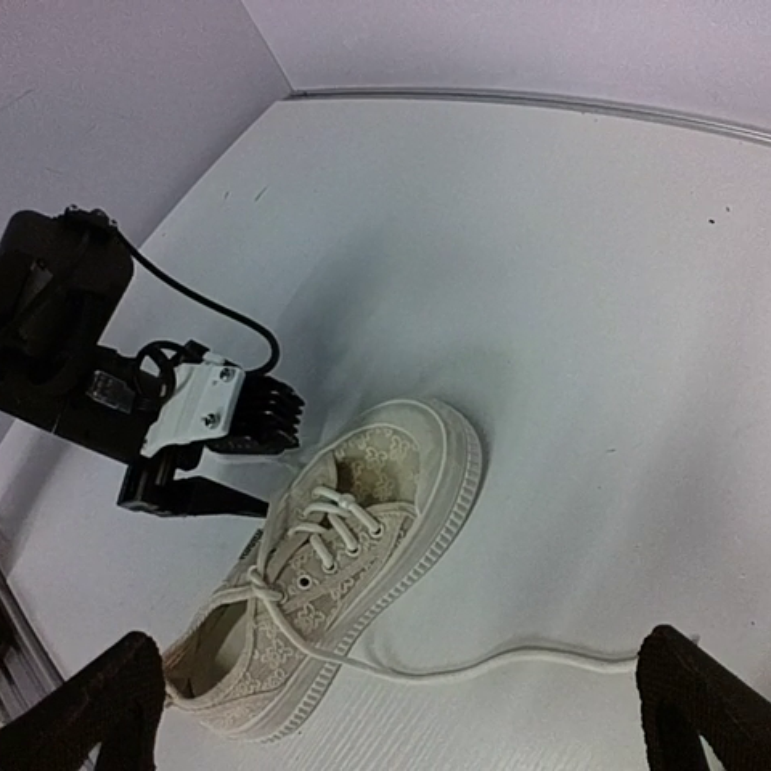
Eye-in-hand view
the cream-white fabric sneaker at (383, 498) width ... 8.6 cm.
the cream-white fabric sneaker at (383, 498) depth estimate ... 32.0 cm.
